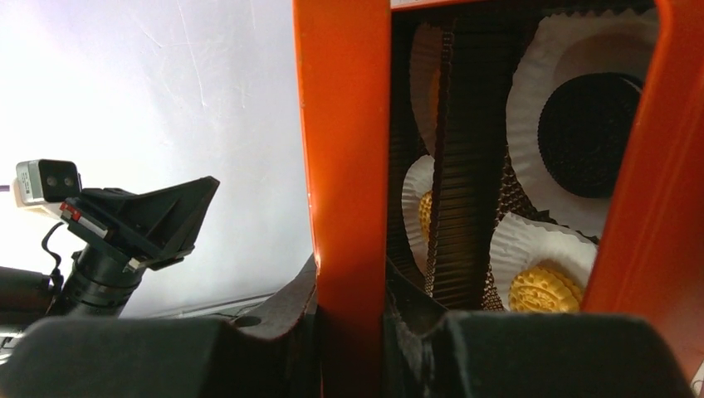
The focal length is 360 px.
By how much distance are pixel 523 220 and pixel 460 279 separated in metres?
0.053

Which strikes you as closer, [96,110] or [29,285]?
[29,285]

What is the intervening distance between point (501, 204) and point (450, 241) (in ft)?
0.111

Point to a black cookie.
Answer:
(585,133)

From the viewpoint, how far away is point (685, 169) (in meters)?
0.080

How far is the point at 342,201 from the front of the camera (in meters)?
0.082

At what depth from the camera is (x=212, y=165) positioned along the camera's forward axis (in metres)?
0.670

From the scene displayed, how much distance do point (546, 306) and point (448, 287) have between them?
0.184 feet

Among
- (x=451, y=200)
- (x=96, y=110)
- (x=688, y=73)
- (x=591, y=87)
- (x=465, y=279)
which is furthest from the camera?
(x=96, y=110)

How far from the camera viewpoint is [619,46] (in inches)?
5.01

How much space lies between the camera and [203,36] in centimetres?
54.0

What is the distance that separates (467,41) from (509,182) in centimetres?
7.5

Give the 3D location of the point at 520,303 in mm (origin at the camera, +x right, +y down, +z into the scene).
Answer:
(87, 53, 188)

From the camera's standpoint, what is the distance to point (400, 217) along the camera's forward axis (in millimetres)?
309

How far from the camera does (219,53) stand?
560 mm

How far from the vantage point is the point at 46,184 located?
0.329 metres

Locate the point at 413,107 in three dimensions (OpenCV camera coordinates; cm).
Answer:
(4.3, -7.0, 26.2)

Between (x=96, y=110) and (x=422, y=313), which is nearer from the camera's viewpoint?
(x=422, y=313)

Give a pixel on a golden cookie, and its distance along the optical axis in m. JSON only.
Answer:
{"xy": [544, 286], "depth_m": 0.169}
